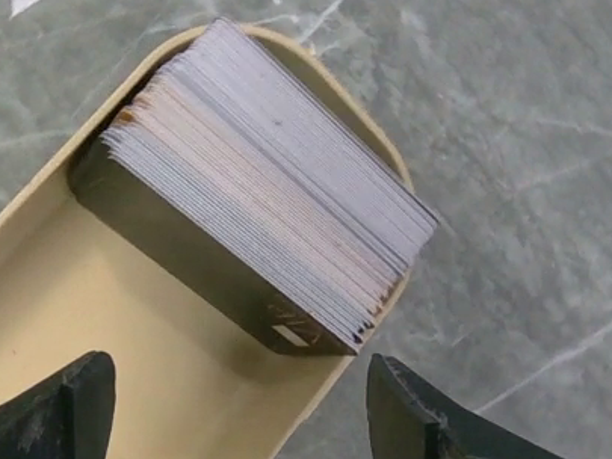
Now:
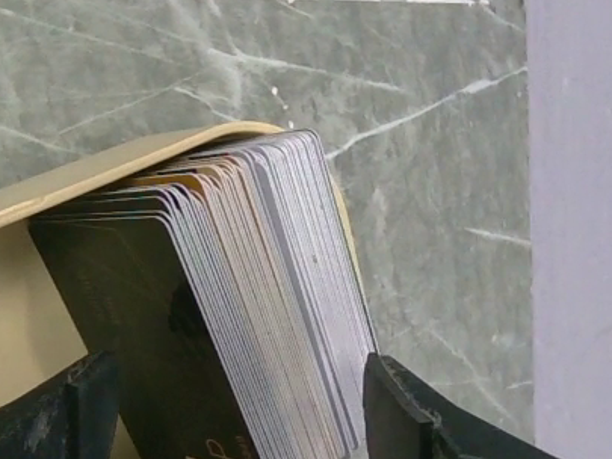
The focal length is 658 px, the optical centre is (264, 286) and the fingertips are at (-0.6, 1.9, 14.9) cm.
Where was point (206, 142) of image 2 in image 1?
[146, 73]
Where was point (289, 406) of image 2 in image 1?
[310, 254]
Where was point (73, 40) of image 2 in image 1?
[46, 41]
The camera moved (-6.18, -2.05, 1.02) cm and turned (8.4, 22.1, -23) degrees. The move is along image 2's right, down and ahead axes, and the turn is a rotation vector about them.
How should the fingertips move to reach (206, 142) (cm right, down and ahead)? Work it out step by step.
Match in image 1: (146, 73)
Lens distortion: small
Corrected for the turn = (146, 73) rotated by (-8.4, -22.1, 23) degrees = (-43, 70)
Disparity in x = -43 − 206 = -249 px
Pixels from centre = -43 − 264 = -307 px
Depth = (focal length × move right − pixels from centre × move ahead) / disparity = (658 × (-6.18) − (-307) × 1.02) / (-249) = (-4066.44 − (-313.14)) / (-249) = -3753.3 / (-249) = 15.1 cm
Right of the camera = (x − centre x) × depth / focal length = (206 − 264) × 15.1 / 658 = -1.3 cm
Down from the camera = (y − centre y) × depth / focal length = (142 − 286) × 15.1 / 658 = -3.3 cm
From the fingertips = (right, down, depth) − fingertips = (-1.3, -3.3, 15.1) − (-0.6, 1.9, 14.9) = (-0.7, -5.2, 0.2) cm
Between the fingers? no
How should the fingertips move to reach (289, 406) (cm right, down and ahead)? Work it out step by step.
Match in image 1: (310, 254)
Lens distortion: small
Corrected for the turn = (310, 254) rotated by (-8.4, -22.1, 23) degrees = (45, 319)
Disparity in x = 45 − 289 = -244 px
Pixels from centre = 45 − 264 = -219 px
Depth = (focal length × move right − pixels from centre × move ahead) / disparity = (658 × (-6.18) − (-219) × 1.02) / (-244) = (-4066.44 − (-223.38)) / (-244) = -3843.06 / (-244) = 15.8 cm
Right of the camera = (x − centre x) × depth / focal length = (289 − 264) × 15.8 / 658 = 0.6 cm
Down from the camera = (y − centre y) × depth / focal length = (406 − 286) × 15.8 / 658 = 2.9 cm
From the fingertips = (right, down, depth) − fingertips = (0.6, 2.9, 15.8) − (-0.6, 1.9, 14.9) = (1.2, 1.0, 0.9) cm
Between the fingers? maybe
